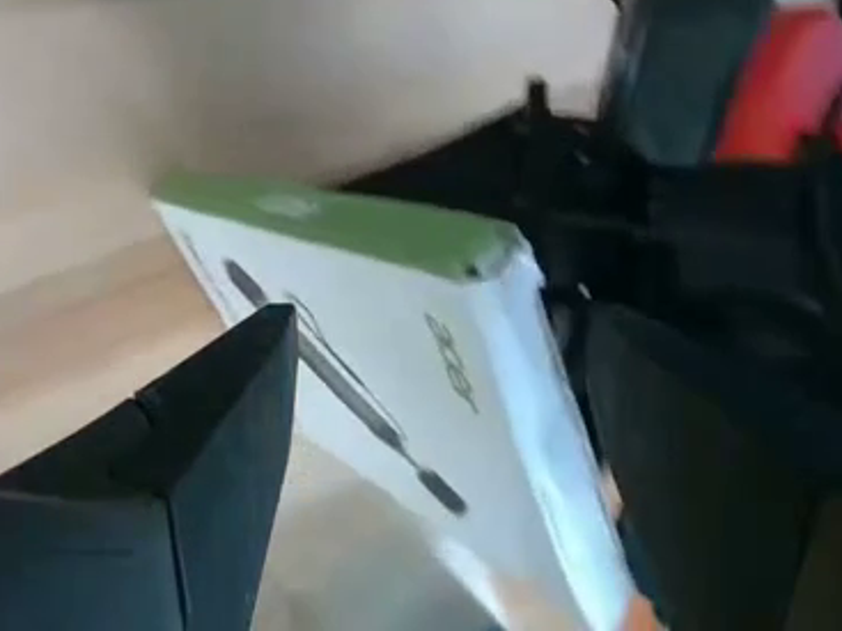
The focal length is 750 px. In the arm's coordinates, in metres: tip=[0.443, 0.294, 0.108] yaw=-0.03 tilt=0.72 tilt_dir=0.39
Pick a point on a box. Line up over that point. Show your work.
Box: at (391, 333)
Going straight down, the gripper lands at: (161, 257)
Error right in the image ≈ 0.006 m
Error up in the image ≈ -0.004 m
Image right, in the arm's axes = (cos(yaw), sin(yaw)) = (cos(-0.03), sin(-0.03)) = (1.000, -0.030)
Image up, in the arm's axes = (-sin(yaw), cos(yaw)) = (0.030, 1.000)
Move = error right * image right + error up * image up = 0.006 * (1.000, -0.030) + (-0.004) * (0.030, 1.000) = (0.006, -0.004) m
Goal = tip + move = (0.443, 0.294) + (0.006, -0.004) = (0.449, 0.290) m
Length of the move = sqrt(0.006^2 + (-0.004)^2) = 0.007 m
Already lined up (within 0.02 m)? 0.007 < 0.02, so yes
